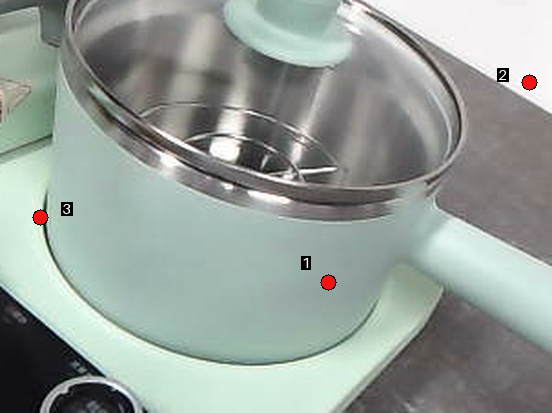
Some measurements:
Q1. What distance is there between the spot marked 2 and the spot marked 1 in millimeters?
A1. About 479 mm.

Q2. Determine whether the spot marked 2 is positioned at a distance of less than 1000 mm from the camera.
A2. Yes.

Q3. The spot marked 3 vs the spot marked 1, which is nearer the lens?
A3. The spot marked 1.

